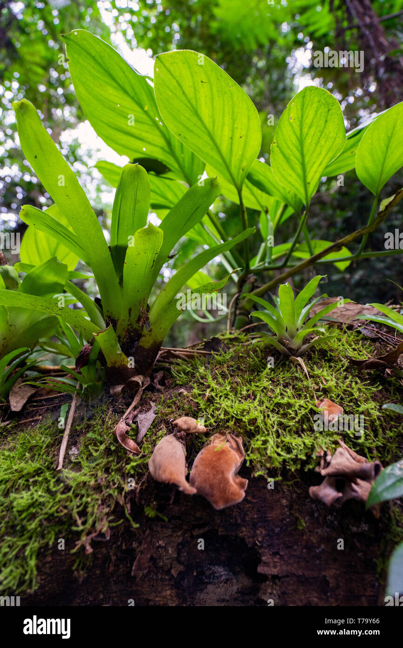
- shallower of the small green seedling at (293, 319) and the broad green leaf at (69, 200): broad green leaf
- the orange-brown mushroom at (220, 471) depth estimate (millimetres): 169
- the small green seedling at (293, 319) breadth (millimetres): 60
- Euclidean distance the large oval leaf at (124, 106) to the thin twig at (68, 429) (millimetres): 238
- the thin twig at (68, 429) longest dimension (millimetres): 57
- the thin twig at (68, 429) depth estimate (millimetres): 209
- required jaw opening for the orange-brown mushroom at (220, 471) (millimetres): 28
